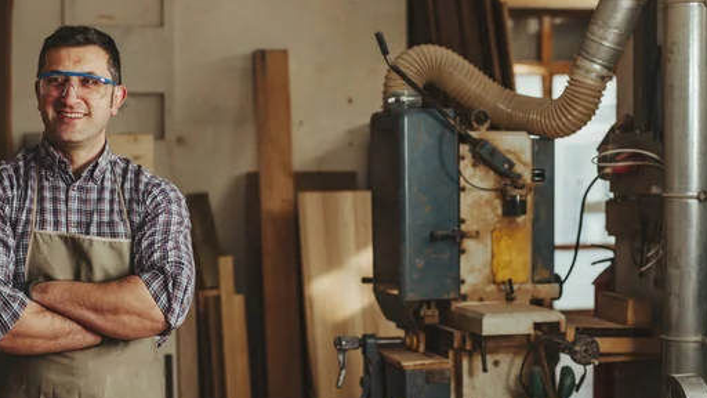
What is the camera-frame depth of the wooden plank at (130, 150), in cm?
442.2
